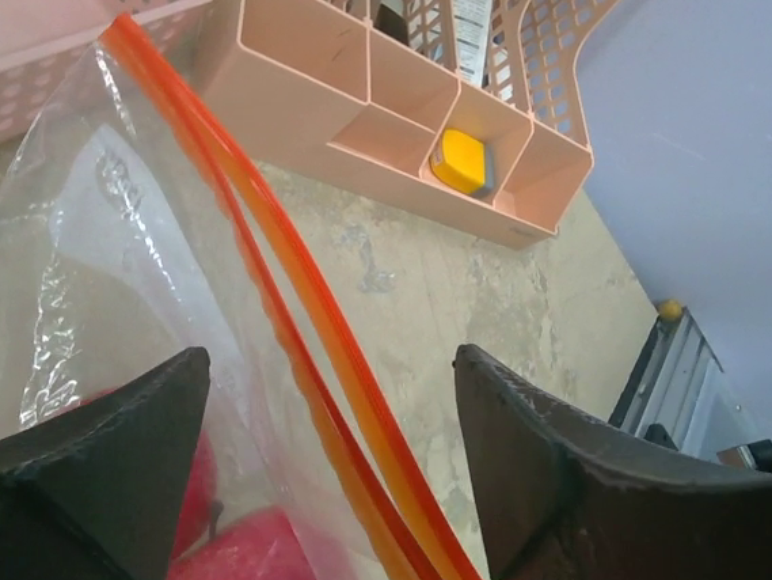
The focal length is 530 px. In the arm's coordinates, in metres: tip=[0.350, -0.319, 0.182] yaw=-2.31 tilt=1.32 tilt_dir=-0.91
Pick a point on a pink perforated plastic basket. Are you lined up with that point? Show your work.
Pink perforated plastic basket: at (10, 6)
Going straight down, the gripper lands at: (165, 429)
Gap right in the picture ≈ -0.123 m
Gap up in the picture ≈ 0.215 m
Picture right, in the arm's axes = (cos(yaw), sin(yaw)) = (cos(-2.31), sin(-2.31)) = (-0.674, -0.739)
Picture up, in the arm's axes = (-sin(yaw), cos(yaw)) = (0.739, -0.674)
Move = gap right × picture right + gap up × picture up = -0.123 × (-0.674, -0.739) + 0.215 × (0.739, -0.674) = (0.242, -0.054) m
Goal = tip + move = (0.350, -0.319) + (0.242, -0.054) = (0.592, -0.373) m
Length of the move = √(0.242² + (-0.054)²) = 0.248 m
Lined up (within 0.02 m)? 0.248 ≥ 0.02, so no
